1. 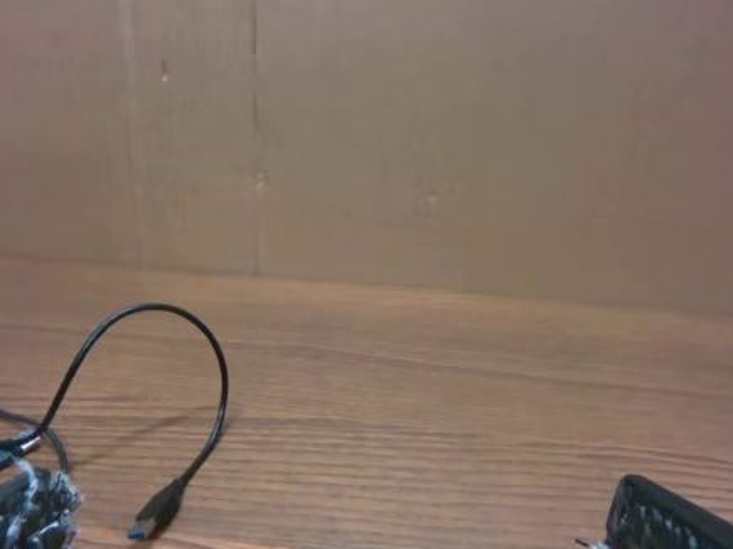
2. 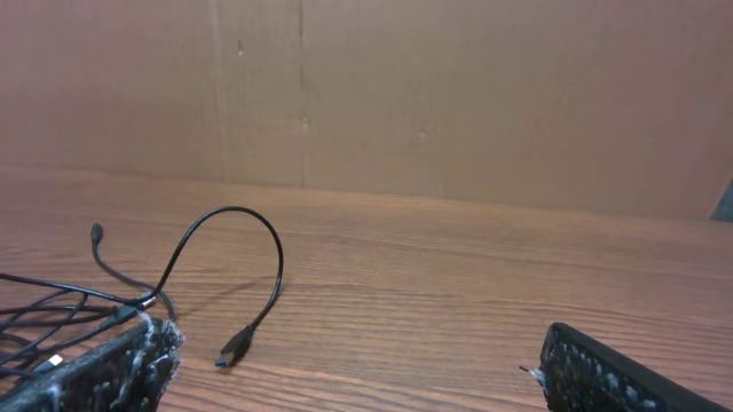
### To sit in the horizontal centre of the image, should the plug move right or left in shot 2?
right

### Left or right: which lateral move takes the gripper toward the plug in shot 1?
left

